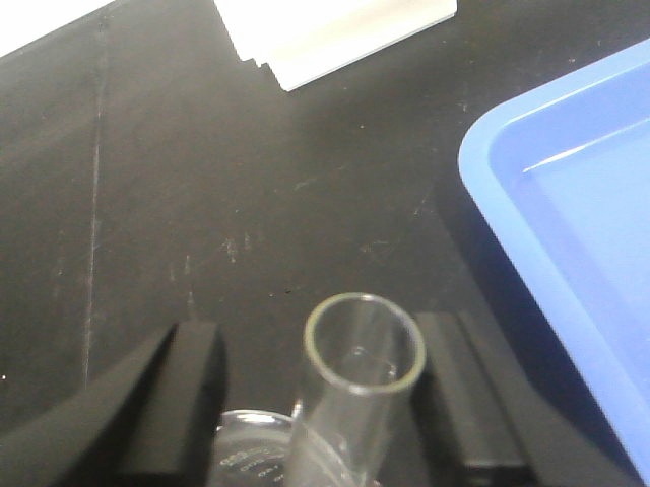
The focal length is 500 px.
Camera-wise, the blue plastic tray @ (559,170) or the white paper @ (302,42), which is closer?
blue plastic tray
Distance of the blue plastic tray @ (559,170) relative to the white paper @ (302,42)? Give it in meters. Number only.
0.16
